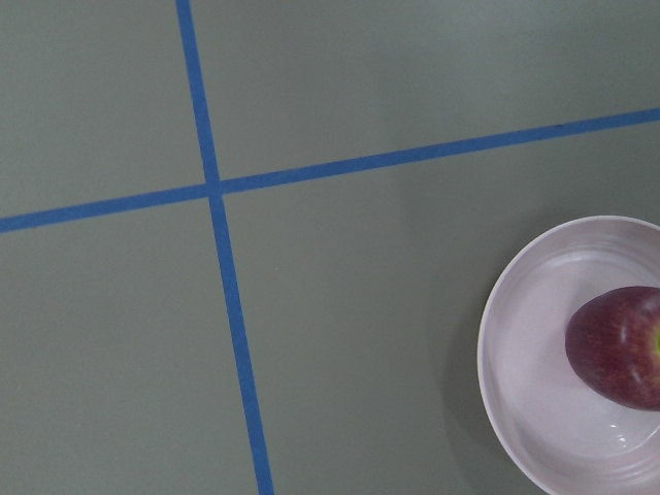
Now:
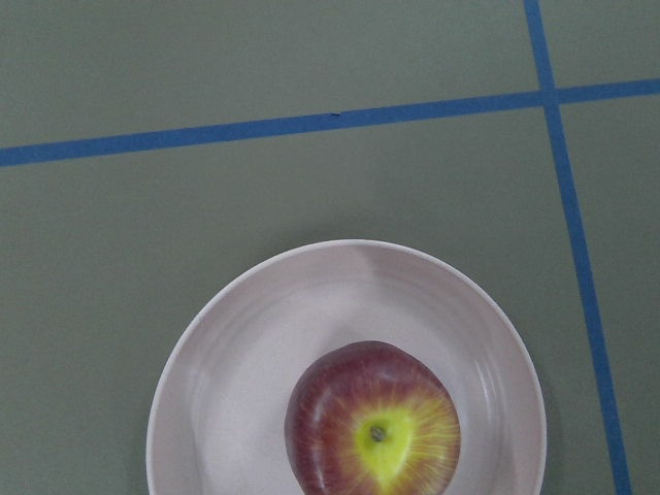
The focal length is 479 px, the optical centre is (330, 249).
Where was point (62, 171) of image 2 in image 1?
[372, 177]
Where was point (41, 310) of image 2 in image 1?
[368, 280]
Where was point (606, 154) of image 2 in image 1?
out of view
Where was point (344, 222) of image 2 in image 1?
[575, 205]
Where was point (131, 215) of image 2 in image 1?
[424, 207]
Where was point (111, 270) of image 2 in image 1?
[414, 248]
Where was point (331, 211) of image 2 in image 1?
[564, 198]
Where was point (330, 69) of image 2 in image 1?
[553, 92]
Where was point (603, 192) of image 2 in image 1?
out of view
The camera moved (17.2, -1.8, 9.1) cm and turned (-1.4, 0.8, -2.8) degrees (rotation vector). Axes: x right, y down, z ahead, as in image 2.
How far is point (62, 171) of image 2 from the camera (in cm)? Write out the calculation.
In image 1: (372, 177)
Lens distortion: small
Corrected for the turn = (372, 177) rotated by (1.4, -0.8, 2.8) degrees = (369, 167)
Shift in x = 369 - 62 = 307 px
Pixels from centre = 369 - 330 = 39 px
Depth = (focal length * move right - pixels from centre * move ahead) / shift = (479 * 17.2 - 39 * 9.1) / 307 = (8238.8 - 354.9) / 307 = 7883.9 / 307 = 25.7 cm
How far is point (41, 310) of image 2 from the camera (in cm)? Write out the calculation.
In image 1: (368, 280)
Lens distortion: small
Corrected for the turn = (368, 280) rotated by (1.4, -0.8, 2.8) degrees = (360, 270)
Shift in x = 360 - 41 = 319 px
Pixels from centre = 360 - 330 = 30 px
Depth = (focal length * move right - pixels from centre * move ahead) / shift = (479 * 17.2 - 30 * 9.1) / 319 = (8238.8 - 273) / 319 = 7965.8 / 319 = 25.0 cm
